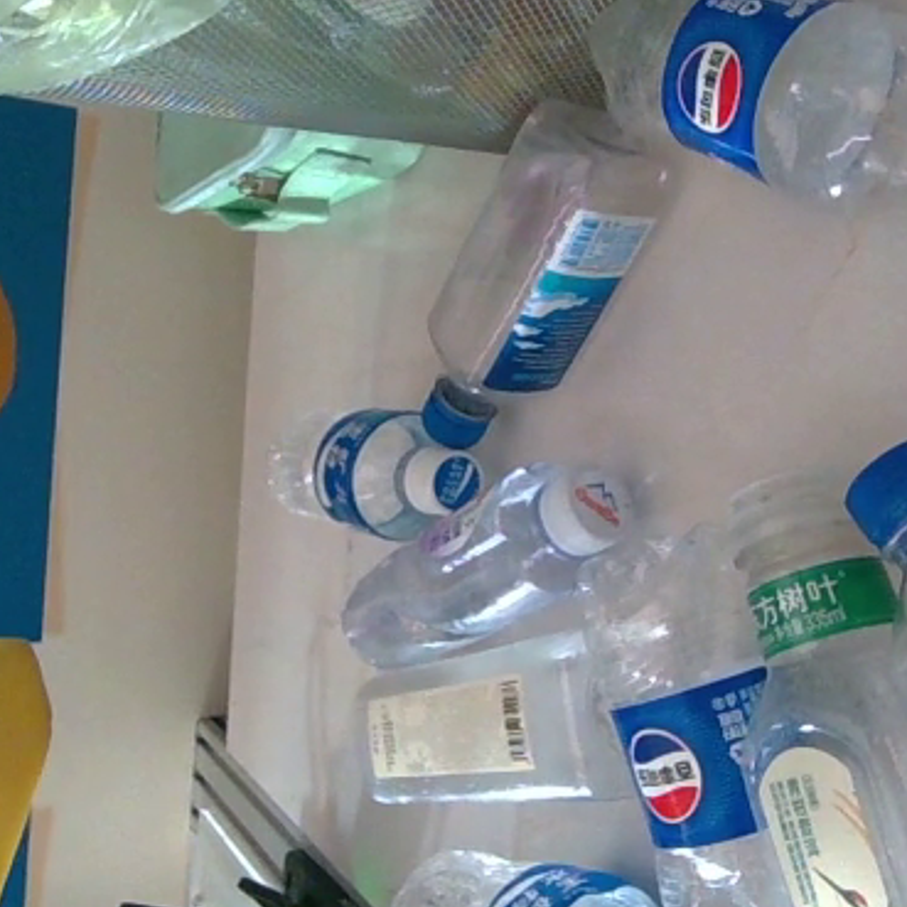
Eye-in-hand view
Query: Reading the photo row by row from the top, which of the blue-capped bottle near 839,99 or the round logo near 669,775 would you reach first?
Result: the blue-capped bottle
Query: For someone standing across from the camera and looking straight back at it, is the round logo near 669,775 to the left or right of the blue-capped bottle near 839,99?
Result: right
Query: If the blue-capped bottle near 839,99 is to end up where the round logo near 669,775 is now, must it go right or left in the camera view?
Result: left
